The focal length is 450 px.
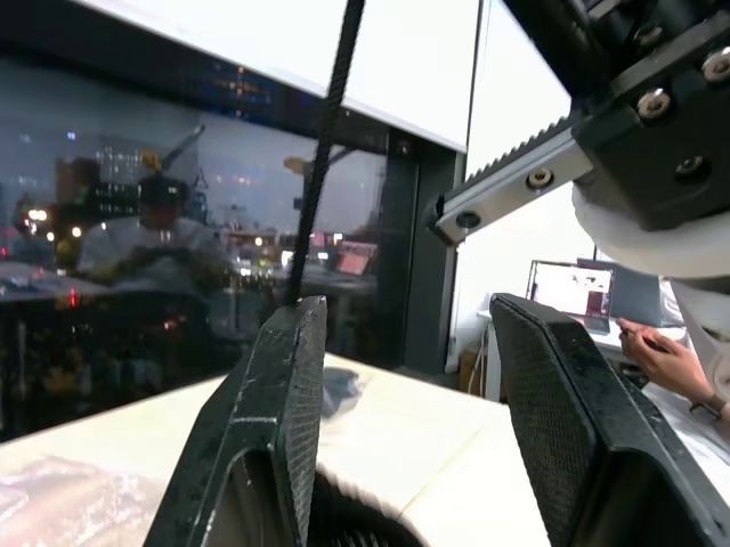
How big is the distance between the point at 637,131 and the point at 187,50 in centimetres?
106.4

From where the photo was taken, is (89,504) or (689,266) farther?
(89,504)

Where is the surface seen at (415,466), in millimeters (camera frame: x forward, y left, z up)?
(494, -57, -210)

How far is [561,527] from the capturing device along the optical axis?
6.7cm

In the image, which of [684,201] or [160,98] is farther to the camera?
[160,98]

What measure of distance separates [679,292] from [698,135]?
34mm

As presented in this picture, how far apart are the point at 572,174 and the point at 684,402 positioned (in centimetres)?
99.8

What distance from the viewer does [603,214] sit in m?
0.098

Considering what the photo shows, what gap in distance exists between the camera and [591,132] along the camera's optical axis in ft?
0.283

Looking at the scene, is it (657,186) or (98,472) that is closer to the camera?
(657,186)

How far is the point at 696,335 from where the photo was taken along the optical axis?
10.9 centimetres

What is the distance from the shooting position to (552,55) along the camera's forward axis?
3.41 inches

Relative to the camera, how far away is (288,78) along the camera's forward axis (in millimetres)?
1004

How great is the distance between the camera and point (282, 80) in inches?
39.27

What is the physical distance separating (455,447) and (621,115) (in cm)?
52.4

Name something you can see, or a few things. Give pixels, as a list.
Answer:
- cord [324, 148]

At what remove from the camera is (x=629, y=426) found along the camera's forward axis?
60 millimetres

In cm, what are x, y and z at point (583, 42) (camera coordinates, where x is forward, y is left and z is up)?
(8.3, -4.1, 4.4)
